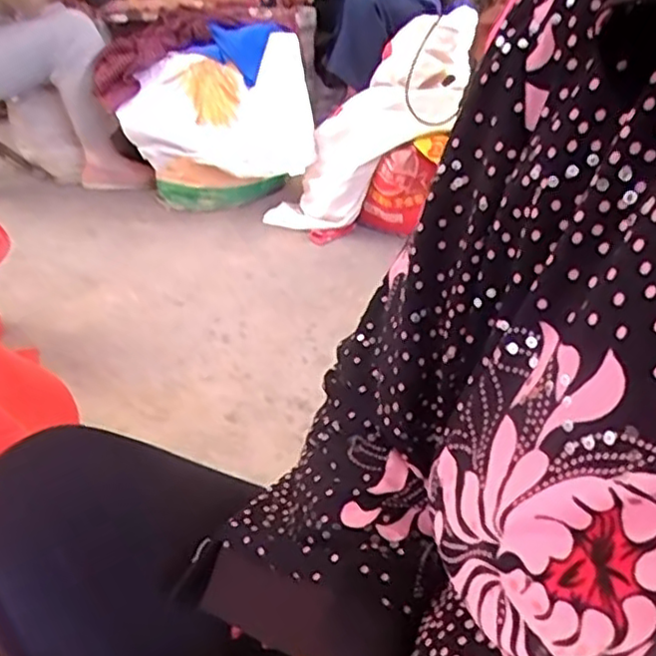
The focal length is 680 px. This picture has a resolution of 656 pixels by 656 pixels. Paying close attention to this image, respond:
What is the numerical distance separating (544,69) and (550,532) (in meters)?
0.152

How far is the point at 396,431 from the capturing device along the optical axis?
0.292m

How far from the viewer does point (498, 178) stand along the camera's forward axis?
24.6 centimetres

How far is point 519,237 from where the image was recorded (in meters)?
0.237

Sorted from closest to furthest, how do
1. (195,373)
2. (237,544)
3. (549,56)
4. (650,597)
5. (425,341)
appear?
(650,597), (549,56), (425,341), (237,544), (195,373)

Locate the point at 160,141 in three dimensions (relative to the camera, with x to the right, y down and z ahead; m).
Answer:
(-0.363, -0.403, 1.470)

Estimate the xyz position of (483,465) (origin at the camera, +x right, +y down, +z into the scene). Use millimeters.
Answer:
(51, 45, 225)

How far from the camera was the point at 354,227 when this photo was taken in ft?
5.240

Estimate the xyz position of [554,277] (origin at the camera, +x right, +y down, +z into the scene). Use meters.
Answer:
(0.071, -0.016, 0.213)

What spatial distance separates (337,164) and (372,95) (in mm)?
206

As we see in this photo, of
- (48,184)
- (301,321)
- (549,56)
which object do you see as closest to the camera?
(549,56)

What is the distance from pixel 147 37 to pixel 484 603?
1514 millimetres

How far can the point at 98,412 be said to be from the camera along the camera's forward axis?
1067 millimetres

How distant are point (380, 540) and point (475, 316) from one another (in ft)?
0.360

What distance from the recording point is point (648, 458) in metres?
0.169

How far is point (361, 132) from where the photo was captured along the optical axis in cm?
150.2

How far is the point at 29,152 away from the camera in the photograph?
1.991 m

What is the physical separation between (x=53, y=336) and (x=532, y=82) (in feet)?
3.679

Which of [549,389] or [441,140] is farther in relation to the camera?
[441,140]

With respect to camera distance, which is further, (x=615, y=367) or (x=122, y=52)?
(x=122, y=52)

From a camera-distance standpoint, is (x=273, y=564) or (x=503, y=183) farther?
(x=273, y=564)

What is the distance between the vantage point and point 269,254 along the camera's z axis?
147.9cm

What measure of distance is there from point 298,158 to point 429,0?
0.831 m
